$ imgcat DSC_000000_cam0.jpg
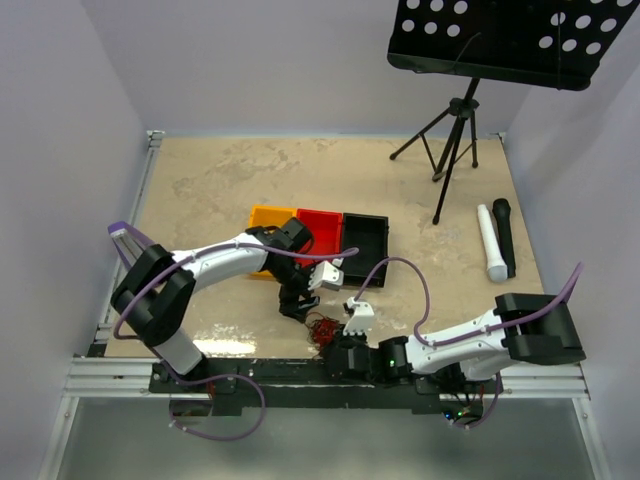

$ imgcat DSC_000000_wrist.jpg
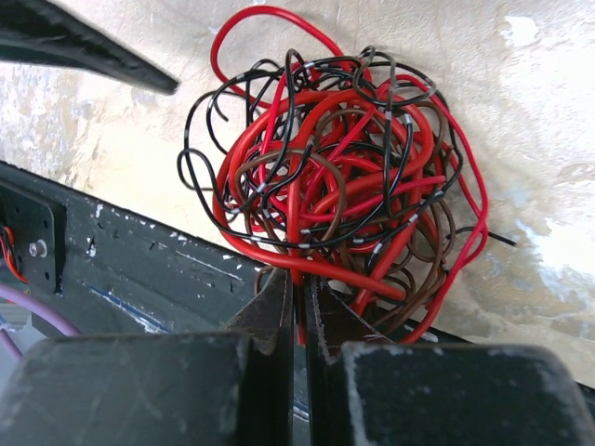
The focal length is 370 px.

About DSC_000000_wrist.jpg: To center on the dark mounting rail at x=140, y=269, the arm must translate left.
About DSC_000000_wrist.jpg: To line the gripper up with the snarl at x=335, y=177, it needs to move 0.4 inches to the right.
